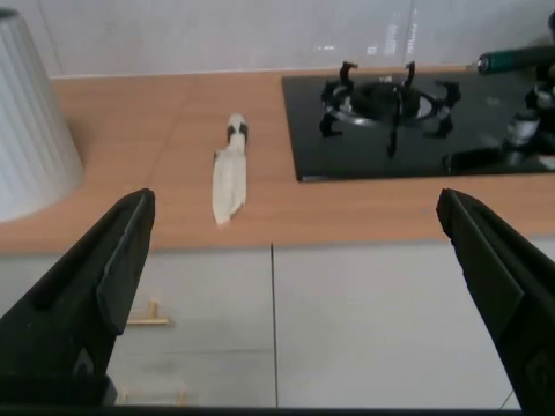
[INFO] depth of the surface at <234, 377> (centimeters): 56.8
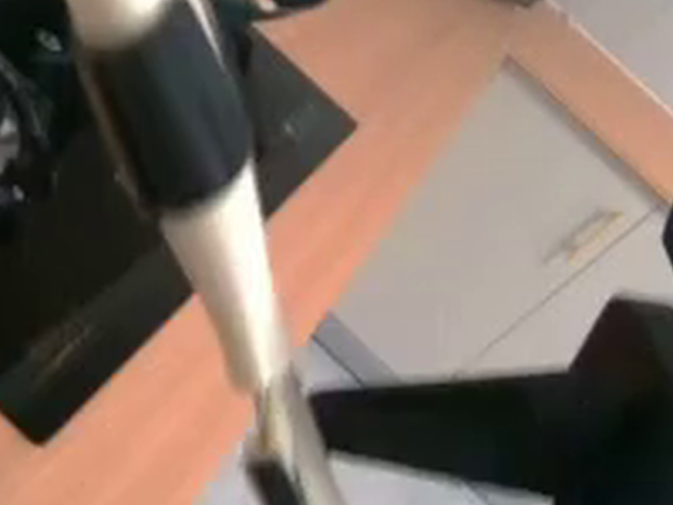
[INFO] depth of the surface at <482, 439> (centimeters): 23.8
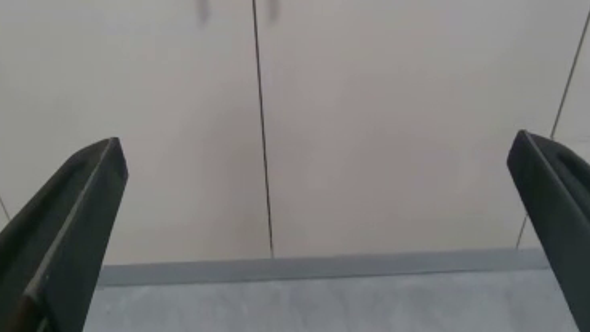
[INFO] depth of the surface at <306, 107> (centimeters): 67.3
